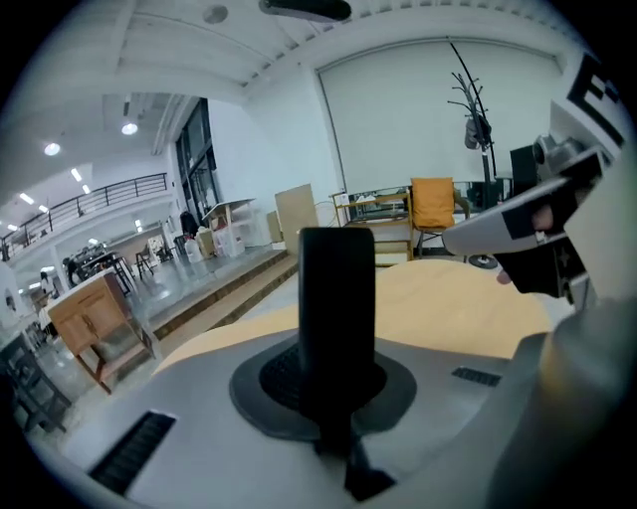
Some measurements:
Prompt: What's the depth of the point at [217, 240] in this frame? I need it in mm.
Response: about 1353 millimetres

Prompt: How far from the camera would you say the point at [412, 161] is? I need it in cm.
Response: about 78.1 centimetres

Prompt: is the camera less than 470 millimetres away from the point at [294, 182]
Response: no

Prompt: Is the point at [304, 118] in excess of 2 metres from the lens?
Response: no

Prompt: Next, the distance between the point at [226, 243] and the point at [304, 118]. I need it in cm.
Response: about 120.3 centimetres

